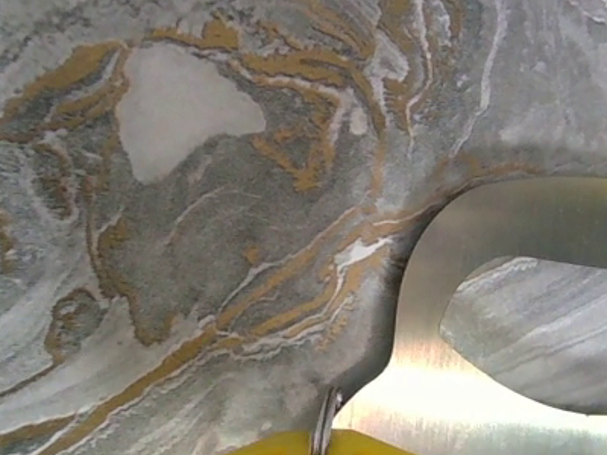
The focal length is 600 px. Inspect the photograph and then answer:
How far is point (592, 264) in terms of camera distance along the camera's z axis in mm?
126

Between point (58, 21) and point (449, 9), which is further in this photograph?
point (449, 9)

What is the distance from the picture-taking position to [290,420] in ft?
0.322

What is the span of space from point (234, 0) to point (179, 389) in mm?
59

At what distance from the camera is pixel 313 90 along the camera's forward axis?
0.095 metres

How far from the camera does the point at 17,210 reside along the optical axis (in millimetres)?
78

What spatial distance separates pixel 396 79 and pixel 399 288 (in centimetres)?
3.6

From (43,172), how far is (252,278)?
0.034 metres

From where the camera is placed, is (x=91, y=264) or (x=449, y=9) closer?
(x=91, y=264)

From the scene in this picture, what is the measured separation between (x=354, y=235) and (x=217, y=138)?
0.028 meters

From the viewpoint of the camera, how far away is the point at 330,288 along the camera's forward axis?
0.326 feet

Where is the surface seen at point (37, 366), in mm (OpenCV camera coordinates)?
(-36, 19, 81)

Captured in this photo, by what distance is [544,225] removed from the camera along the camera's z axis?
0.390 feet

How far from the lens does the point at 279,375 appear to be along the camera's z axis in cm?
9.7

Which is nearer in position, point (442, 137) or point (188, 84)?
point (188, 84)

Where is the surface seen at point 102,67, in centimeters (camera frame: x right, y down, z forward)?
(-2.7, -2.2, 8.1)

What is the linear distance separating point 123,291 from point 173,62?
33 mm

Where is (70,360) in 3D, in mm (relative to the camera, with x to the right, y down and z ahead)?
(-33, 19, 83)

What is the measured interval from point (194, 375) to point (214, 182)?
0.029m

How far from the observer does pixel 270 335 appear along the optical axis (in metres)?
0.095

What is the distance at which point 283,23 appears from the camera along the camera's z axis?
0.302 ft
